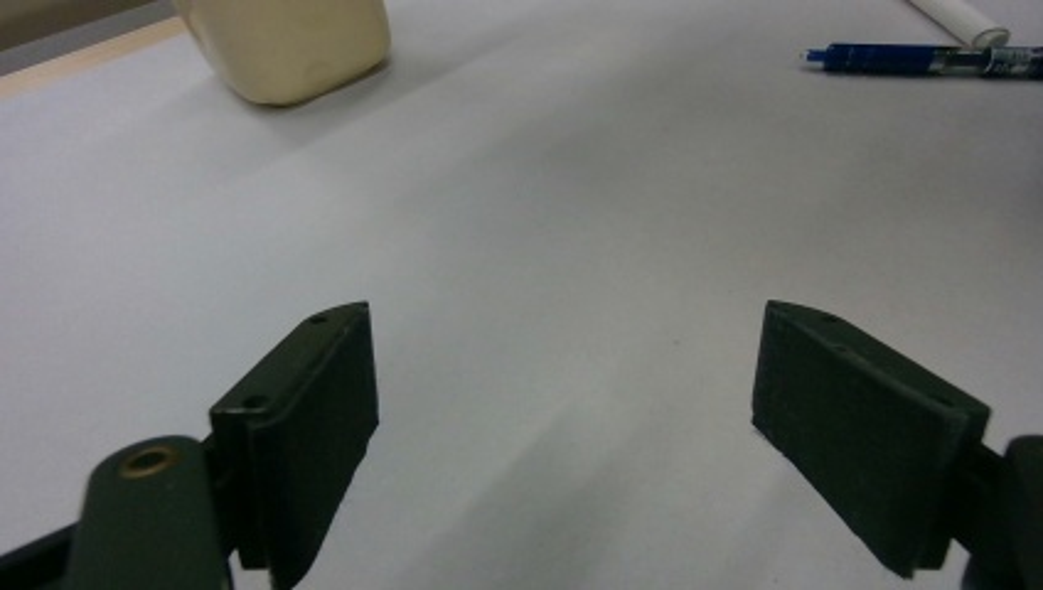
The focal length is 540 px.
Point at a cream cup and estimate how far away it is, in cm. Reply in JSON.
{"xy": [289, 40], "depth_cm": 23.8}
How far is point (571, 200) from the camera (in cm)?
21.0
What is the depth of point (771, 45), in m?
0.281
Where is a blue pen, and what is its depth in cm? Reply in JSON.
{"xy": [923, 55], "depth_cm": 24.8}
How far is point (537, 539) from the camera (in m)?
0.130
